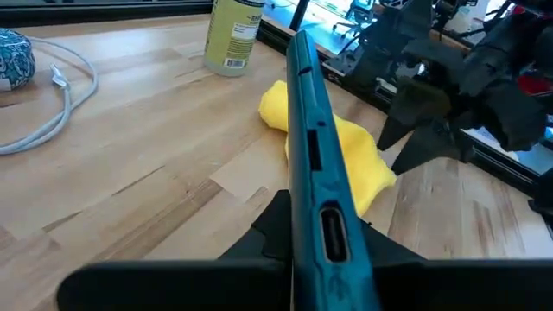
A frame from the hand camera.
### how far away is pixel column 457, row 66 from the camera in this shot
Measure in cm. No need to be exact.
27 centimeters

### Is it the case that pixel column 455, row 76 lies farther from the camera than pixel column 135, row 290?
yes

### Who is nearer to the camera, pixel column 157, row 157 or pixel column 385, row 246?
pixel column 385, row 246

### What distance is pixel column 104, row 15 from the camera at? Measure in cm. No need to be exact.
45 centimeters

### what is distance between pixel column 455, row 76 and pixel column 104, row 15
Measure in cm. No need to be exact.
51 centimeters

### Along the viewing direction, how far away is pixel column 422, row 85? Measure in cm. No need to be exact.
29 centimeters

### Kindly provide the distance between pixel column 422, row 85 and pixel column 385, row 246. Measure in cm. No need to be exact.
27 centimeters

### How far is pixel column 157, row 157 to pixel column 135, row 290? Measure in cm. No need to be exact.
26 centimeters

